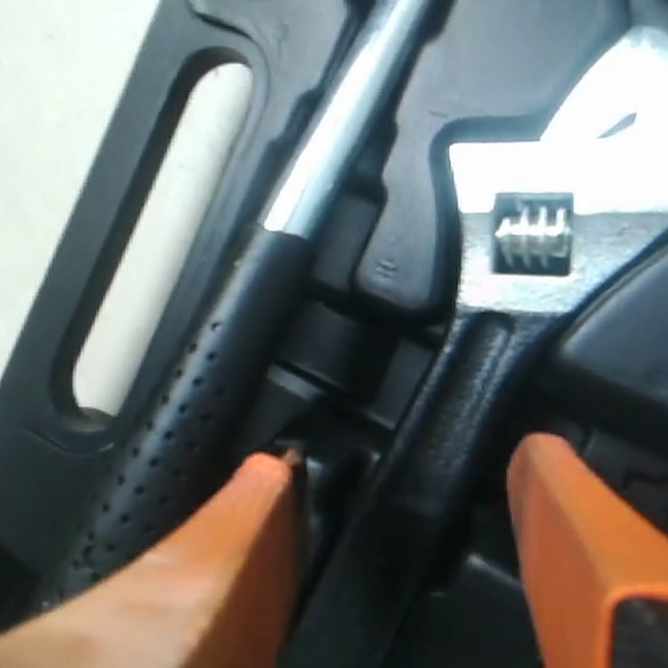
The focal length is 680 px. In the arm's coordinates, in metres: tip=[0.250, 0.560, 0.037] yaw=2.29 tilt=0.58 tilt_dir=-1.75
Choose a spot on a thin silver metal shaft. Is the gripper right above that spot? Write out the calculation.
Thin silver metal shaft: at (382, 49)
Where the gripper would land: (443, 475)
Error right in the image ≈ -0.015 m
Error up in the image ≈ 0.089 m
Image right, in the arm's axes = (cos(yaw), sin(yaw)) = (cos(2.29), sin(2.29)) = (-0.659, 0.752)
Image up, in the arm's axes = (-sin(yaw), cos(yaw)) = (-0.752, -0.659)
Move = error right · image right + error up · image up = -0.015 · (-0.659, 0.752) + 0.089 · (-0.752, -0.659) = (-0.057, -0.070) m
New position = tip + move = (0.250, 0.560) + (-0.057, -0.070) = (0.193, 0.490) m
Distance to move = √((-0.057)² + (-0.070)²) = 0.090 m
Lined up (within 0.02 m)? 0.090 ≥ 0.02, so no
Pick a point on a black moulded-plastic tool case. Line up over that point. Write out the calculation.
Black moulded-plastic tool case: at (498, 63)
Where the gripper would land: (443, 475)
Error right in the image ≈ 0.009 m
Error up in the image ≈ 0.084 m
Image right, in the arm's axes = (cos(yaw), sin(yaw)) = (cos(2.29), sin(2.29)) = (-0.659, 0.752)
Image up, in the arm's axes = (-sin(yaw), cos(yaw)) = (-0.752, -0.659)
Move = error right · image right + error up · image up = 0.009 · (-0.659, 0.752) + 0.084 · (-0.752, -0.659) = (-0.069, -0.049) m
New position = tip + move = (0.250, 0.560) + (-0.069, -0.049) = (0.181, 0.511) m
Distance to move = √((-0.069)² + (-0.049)²) = 0.085 m
Already lined up (within 0.02 m)? 0.085 ≥ 0.02, so no
